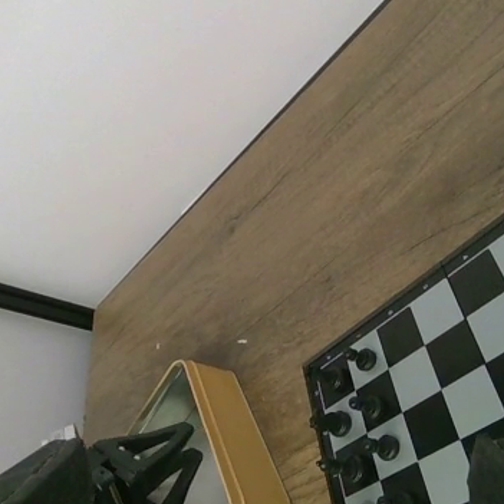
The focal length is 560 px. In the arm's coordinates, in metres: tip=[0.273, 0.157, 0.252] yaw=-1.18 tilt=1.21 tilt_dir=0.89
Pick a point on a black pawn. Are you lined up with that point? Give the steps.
Black pawn: pixel (385, 445)
Where the gripper would land, going straight down: right of the picture
Offset right in the picture ≈ -0.158 m
Offset up in the picture ≈ 0.065 m
Picture right, in the arm's axes = (cos(yaw), sin(yaw)) = (cos(-1.18), sin(-1.18)) = (0.381, -0.925)
Picture up, in the arm's axes = (-sin(yaw), cos(yaw)) = (0.925, 0.381)
Move = offset right · picture right + offset up · picture up = -0.158 · (0.381, -0.925) + 0.065 · (0.925, 0.381) = (0.000, 0.171) m
New position = tip + move = (0.273, 0.157) + (0.000, 0.171) = (0.273, 0.328) m
Distance to move = √(0.000² + 0.171²) = 0.171 m
Lined up (within 0.02 m)? 0.171 ≥ 0.02, so no
